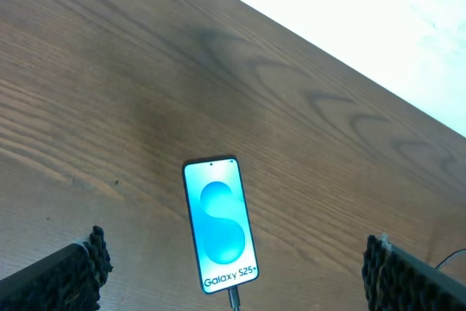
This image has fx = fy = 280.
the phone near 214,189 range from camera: 35.4cm
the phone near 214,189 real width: 7.4cm
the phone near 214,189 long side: 15.8cm
